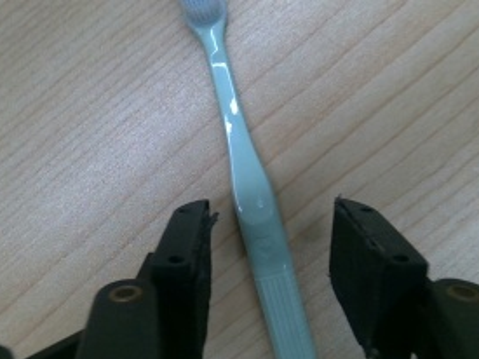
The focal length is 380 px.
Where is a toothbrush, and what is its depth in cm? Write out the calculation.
Position in the image: (256, 213)
Opposite edges: (238, 212), (275, 202)
Apparent span = sqrt((275 - 238)^2 + (212 - 202)^2) = 38 px
Actual span: about 1.2 cm
Depth = focal length * actual span / apparent span = 380 * 1.2 / 38 = 12.0 cm
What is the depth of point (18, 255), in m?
0.125
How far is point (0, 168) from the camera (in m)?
0.121
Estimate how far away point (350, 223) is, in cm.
8.4
